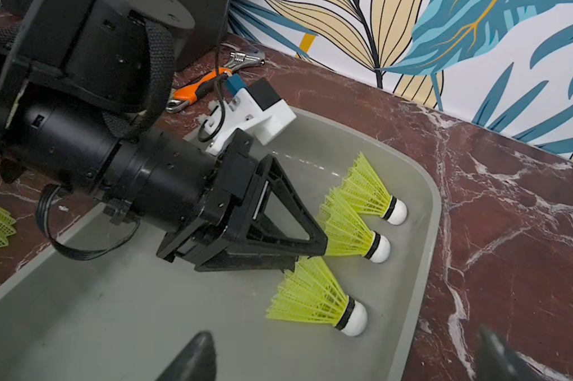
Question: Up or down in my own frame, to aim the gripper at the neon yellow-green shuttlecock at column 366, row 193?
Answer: down

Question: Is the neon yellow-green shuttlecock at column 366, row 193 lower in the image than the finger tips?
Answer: no

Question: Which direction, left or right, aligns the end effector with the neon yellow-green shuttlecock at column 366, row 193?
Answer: right

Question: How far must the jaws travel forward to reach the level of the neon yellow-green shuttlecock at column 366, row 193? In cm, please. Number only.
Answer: 26.5

